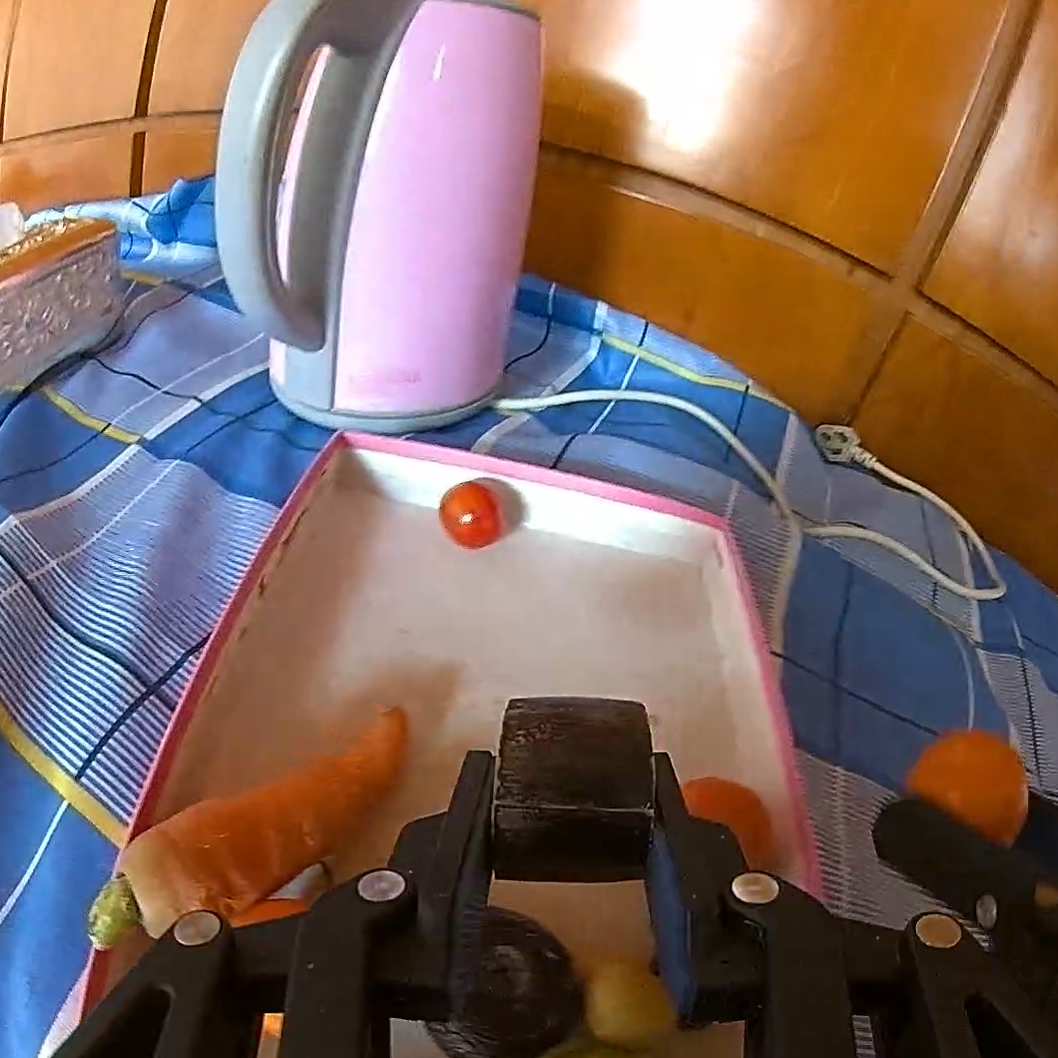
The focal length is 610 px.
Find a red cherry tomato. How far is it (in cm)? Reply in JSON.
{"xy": [471, 513], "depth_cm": 25.0}
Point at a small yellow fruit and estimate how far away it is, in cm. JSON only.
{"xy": [628, 1002], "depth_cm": 12.9}
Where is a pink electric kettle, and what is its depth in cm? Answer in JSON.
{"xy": [390, 203], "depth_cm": 22.4}
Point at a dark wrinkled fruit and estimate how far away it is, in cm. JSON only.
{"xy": [509, 994], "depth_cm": 12.5}
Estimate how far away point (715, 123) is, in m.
0.334
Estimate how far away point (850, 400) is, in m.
0.448
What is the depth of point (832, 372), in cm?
43.8
